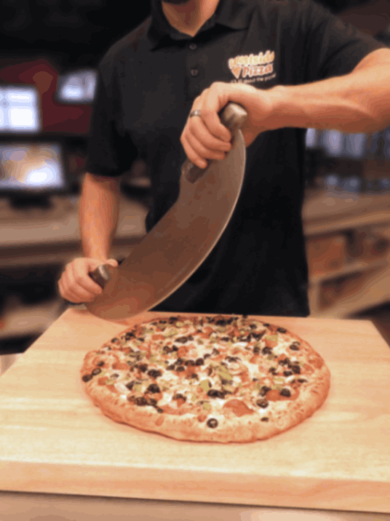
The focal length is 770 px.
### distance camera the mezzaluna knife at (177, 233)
114.5 cm

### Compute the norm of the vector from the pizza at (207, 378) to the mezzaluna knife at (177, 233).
21.7 cm

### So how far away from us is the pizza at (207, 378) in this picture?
112.3 cm

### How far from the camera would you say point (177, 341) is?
123.4 cm

